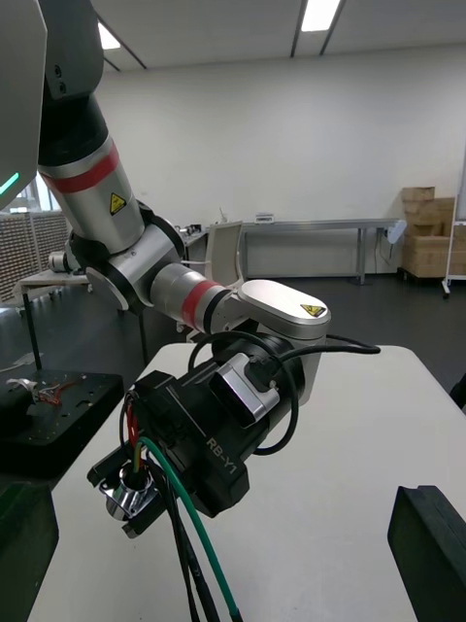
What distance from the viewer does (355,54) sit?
4350mm

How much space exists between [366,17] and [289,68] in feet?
3.366

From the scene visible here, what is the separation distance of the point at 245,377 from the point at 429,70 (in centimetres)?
546.2

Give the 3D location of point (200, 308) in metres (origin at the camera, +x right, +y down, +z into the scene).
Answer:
(-0.032, -0.004, 0.453)

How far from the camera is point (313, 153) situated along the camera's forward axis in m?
4.689

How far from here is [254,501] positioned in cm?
56.9

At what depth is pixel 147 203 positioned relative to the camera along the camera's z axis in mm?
5030

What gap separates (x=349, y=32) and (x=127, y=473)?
4879mm

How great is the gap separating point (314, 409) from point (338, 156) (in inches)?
179.70

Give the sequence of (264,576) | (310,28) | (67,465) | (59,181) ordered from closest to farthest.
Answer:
(59,181), (264,576), (67,465), (310,28)

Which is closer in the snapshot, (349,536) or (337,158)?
(349,536)

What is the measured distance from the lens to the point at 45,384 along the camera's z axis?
2089 mm

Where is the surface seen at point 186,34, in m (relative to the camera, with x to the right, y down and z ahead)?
(-0.409, -2.790, 3.792)

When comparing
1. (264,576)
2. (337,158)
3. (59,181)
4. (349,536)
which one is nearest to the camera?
(59,181)

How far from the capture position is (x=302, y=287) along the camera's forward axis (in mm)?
4952

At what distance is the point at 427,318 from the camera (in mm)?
3669

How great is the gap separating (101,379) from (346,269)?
12.580 feet

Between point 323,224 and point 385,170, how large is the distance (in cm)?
98.6

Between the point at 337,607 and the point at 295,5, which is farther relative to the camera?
the point at 295,5

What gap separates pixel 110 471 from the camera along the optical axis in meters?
0.257

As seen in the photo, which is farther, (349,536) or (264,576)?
(349,536)

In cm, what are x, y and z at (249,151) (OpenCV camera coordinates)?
(28.0, -201.0, 475.0)

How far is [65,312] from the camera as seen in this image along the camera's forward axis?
409.1cm
